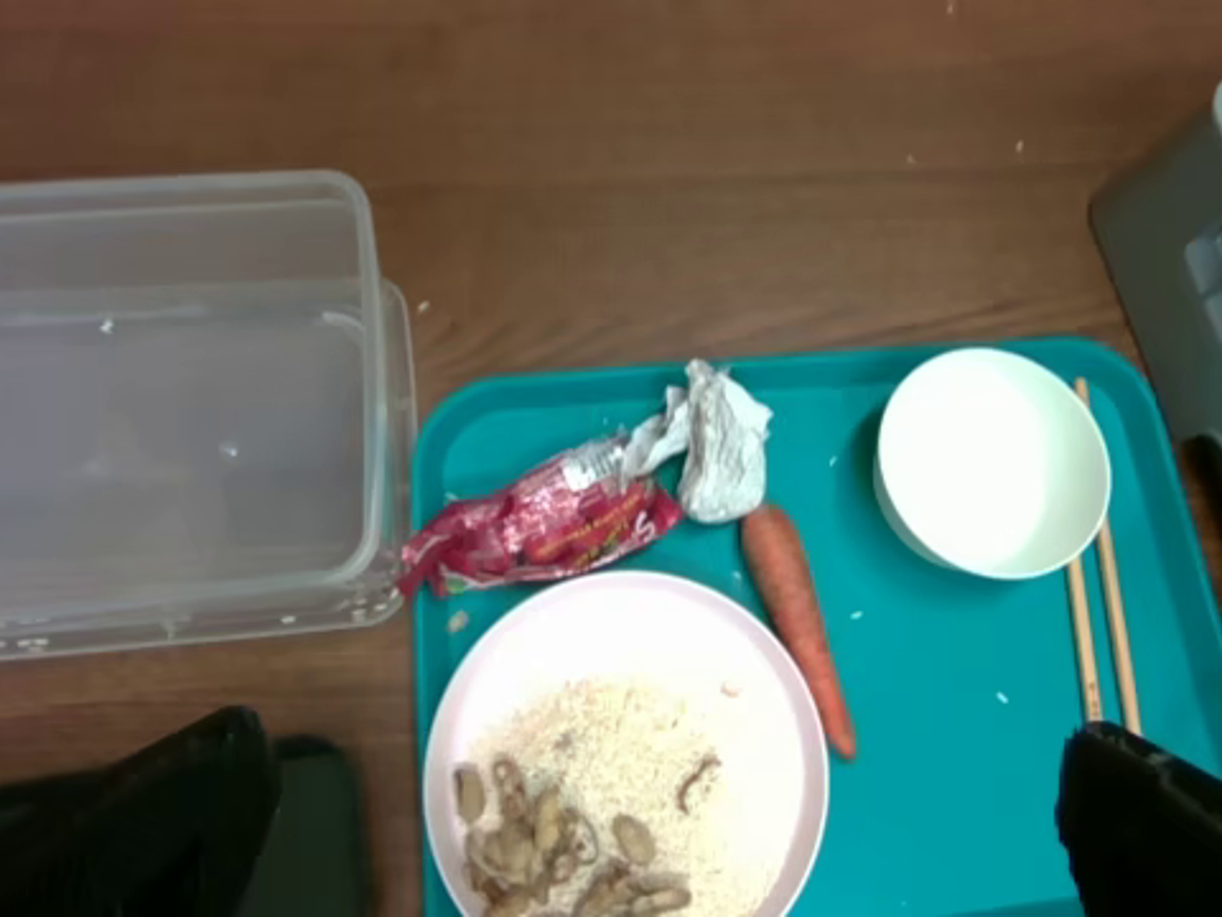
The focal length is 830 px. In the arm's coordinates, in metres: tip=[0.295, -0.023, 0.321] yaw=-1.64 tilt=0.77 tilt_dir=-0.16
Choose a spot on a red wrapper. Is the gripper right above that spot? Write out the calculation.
Red wrapper: pixel (574, 518)
Where the gripper would land: (603, 732)
Gap right in the picture ~ -0.018 m
Gap up in the picture ~ 0.102 m
Picture right, in the arm's axes = (cos(yaw), sin(yaw)) = (cos(-1.64), sin(-1.64)) = (-0.069, -0.998)
Picture up, in the arm's axes = (-sin(yaw), cos(yaw)) = (0.998, -0.069)
Move = gap right * picture right + gap up * picture up = -0.018 * (-0.069, -0.998) + 0.102 * (0.998, -0.069) = (0.103, 0.011) m
New position = tip + move = (0.295, -0.023) + (0.103, 0.011) = (0.398, -0.012) m
Length of the move = sqrt(0.103**2 + 0.011**2) = 0.104 m
Lined up (within 0.02 m)? 0.104 >= 0.02, so no
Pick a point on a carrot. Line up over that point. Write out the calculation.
Carrot: pixel (772, 543)
Where the gripper would land: (603, 732)
Gap right in the picture ~ 0.081 m
Gap up in the picture ~ 0.091 m
Picture right, in the arm's axes = (cos(yaw), sin(yaw)) = (cos(-1.64), sin(-1.64)) = (-0.069, -0.998)
Picture up, in the arm's axes = (-sin(yaw), cos(yaw)) = (0.998, -0.069)
Move = gap right * picture right + gap up * picture up = 0.081 * (-0.069, -0.998) + 0.091 * (0.998, -0.069) = (0.085, -0.087) m
New position = tip + move = (0.295, -0.023) + (0.085, -0.087) = (0.380, -0.110) m
Length of the move = sqrt(0.085**2 + (-0.087)**2) = 0.122 m
Lined up already (within 0.02 m)? 0.122 >= 0.02, so no
